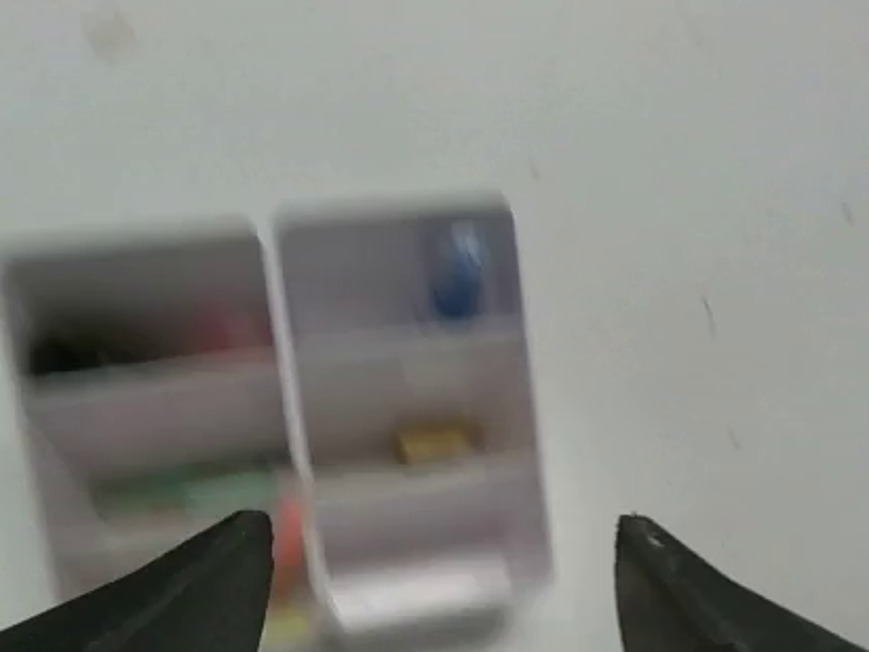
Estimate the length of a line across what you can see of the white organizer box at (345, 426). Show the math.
True size ≈ 19.3 cm
Edges: (33, 463), (531, 404)
Size in pixels = √((531 - 33)² + (463 - 404)²) = 501 px
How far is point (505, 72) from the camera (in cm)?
52.9
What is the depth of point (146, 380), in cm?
30.0
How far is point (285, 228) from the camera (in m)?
0.310
